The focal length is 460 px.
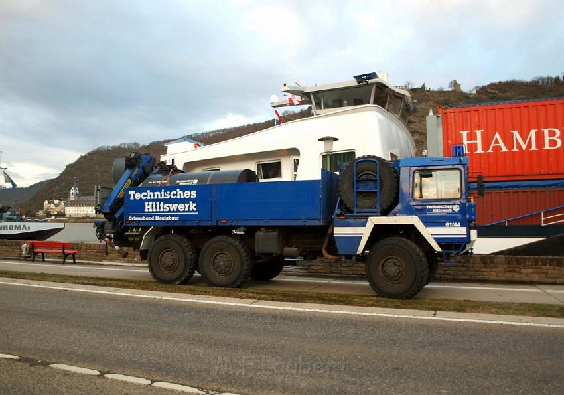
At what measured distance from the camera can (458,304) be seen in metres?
7.93

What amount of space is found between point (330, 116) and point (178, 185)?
435 centimetres

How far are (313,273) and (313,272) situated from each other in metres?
0.02

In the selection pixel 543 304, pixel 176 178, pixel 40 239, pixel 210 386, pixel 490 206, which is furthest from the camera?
pixel 40 239

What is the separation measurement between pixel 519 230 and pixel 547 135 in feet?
10.5

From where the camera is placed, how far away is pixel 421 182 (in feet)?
28.7

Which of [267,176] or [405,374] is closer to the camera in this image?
[405,374]

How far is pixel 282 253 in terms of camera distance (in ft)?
32.7

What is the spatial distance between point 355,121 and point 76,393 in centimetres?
916

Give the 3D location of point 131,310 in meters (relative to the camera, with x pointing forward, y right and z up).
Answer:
(7.70, -2.55, -1.91)

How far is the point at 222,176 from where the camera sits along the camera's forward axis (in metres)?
11.0

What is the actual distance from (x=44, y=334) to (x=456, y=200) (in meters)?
7.08

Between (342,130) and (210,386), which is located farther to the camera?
(342,130)

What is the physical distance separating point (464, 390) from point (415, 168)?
209 inches

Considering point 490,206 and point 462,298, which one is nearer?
point 462,298

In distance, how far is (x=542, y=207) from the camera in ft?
43.2

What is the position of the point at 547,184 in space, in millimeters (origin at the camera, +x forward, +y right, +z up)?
(13656, 7953, 398)

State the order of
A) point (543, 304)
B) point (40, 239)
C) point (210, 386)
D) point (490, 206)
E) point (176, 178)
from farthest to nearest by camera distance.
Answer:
point (40, 239) → point (490, 206) → point (176, 178) → point (543, 304) → point (210, 386)

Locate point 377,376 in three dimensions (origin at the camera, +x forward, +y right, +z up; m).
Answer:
(4.48, 0.94, -1.76)

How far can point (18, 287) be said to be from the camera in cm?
1010

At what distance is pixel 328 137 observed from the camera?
1135cm

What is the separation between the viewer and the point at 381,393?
4051 mm

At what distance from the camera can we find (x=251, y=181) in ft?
36.9
